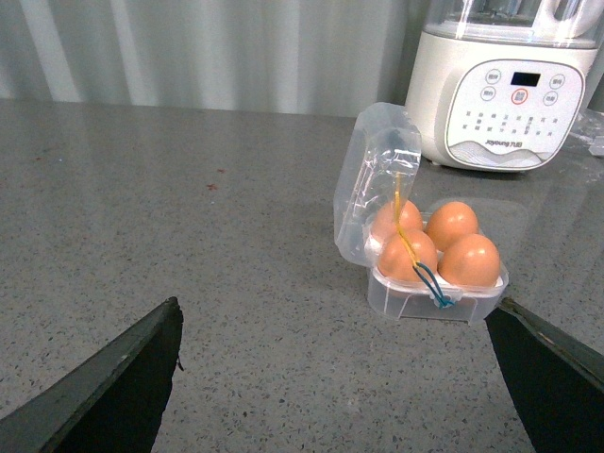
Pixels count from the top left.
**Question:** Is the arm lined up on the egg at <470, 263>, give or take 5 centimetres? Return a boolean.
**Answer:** False

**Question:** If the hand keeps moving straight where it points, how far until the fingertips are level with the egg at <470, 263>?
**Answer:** 13.0 centimetres along the approach axis.

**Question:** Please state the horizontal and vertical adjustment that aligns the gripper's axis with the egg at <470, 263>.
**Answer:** You'd move 10.4 centimetres right and 7.4 centimetres down.

